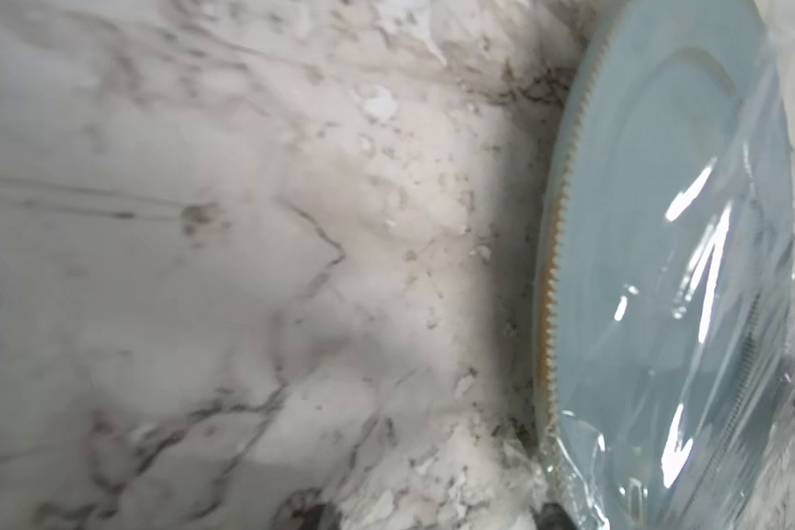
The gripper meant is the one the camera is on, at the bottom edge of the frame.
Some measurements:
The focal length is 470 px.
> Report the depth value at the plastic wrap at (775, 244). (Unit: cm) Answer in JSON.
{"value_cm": 24.3}
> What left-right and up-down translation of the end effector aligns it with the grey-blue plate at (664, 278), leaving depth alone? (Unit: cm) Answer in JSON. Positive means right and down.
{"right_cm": 8.3, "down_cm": -0.5}
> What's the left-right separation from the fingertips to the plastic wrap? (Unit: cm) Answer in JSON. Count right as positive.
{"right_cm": 17.8}
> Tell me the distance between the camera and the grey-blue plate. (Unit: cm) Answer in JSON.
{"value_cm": 16.8}
